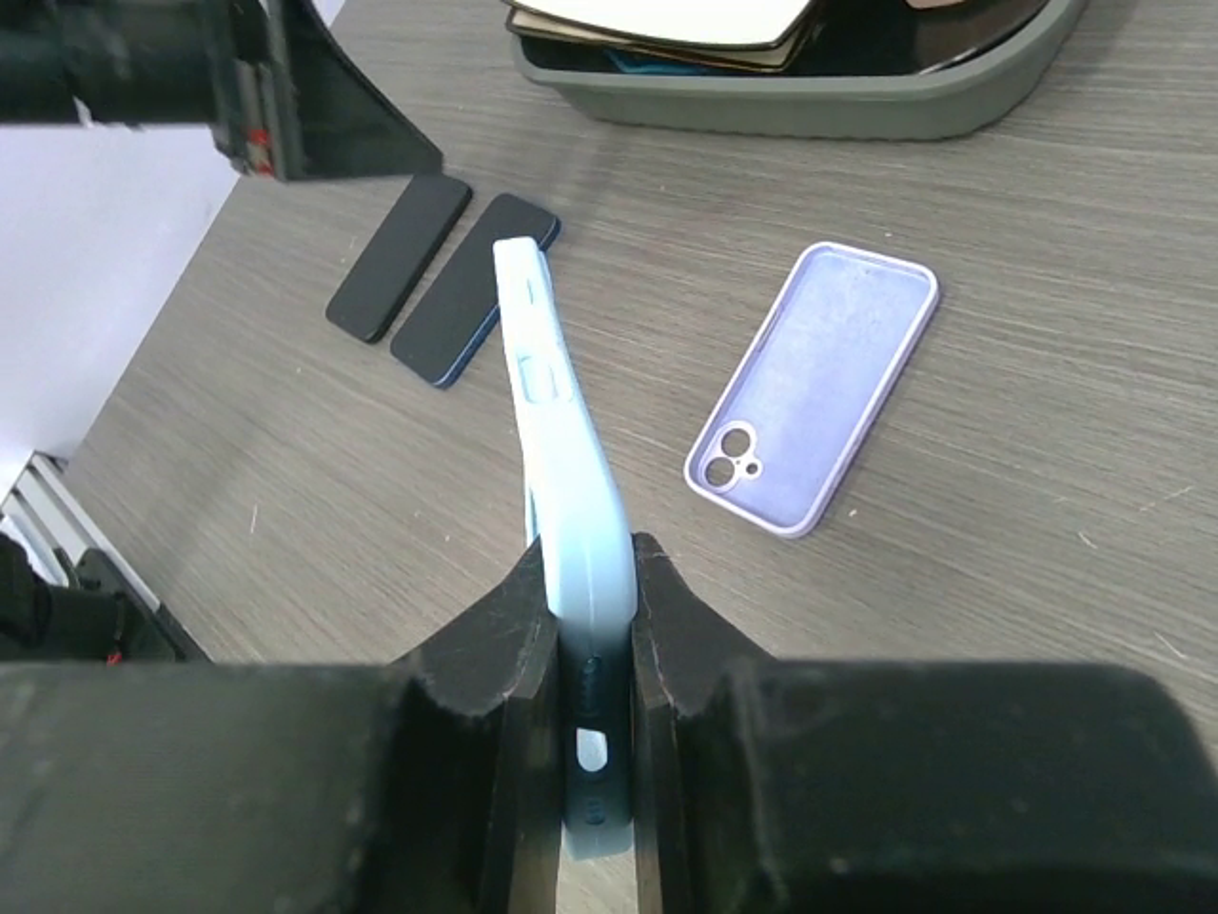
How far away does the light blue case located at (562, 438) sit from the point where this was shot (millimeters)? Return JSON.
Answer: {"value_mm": 117}
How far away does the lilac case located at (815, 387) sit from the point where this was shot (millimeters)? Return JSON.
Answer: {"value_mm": 380}
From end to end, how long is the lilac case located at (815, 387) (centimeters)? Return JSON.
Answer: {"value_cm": 15.3}
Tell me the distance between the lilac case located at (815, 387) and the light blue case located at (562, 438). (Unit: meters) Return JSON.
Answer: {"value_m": 0.288}
